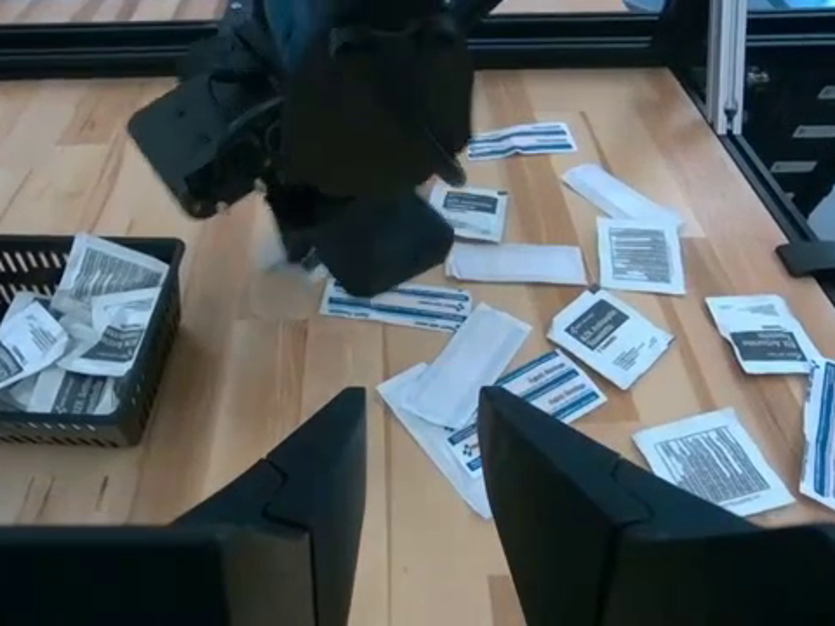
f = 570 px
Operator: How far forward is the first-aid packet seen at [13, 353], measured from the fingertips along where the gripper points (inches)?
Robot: 6.5 inches
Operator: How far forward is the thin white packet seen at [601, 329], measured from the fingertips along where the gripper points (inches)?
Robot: 8.2 inches
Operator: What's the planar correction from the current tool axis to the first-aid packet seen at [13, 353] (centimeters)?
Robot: left 19.5 centimeters / down 5.9 centimeters
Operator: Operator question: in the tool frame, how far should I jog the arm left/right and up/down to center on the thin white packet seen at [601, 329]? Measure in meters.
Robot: right 0.121 meters / down 0.062 meters
